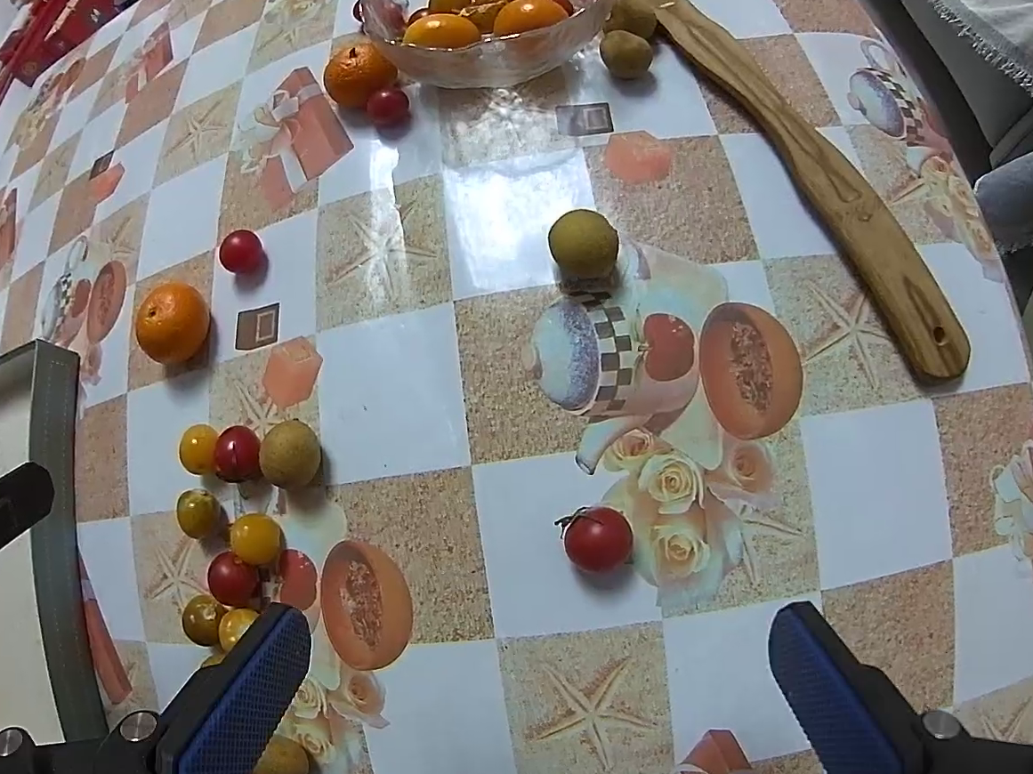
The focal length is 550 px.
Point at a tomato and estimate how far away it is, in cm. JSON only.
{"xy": [597, 537], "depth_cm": 17.8}
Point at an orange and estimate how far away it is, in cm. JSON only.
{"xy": [173, 317], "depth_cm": 20.2}
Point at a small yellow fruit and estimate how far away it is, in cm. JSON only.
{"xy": [583, 240], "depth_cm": 18.5}
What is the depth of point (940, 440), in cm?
17.9
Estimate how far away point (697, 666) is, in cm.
18.8
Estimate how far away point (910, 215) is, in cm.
18.5
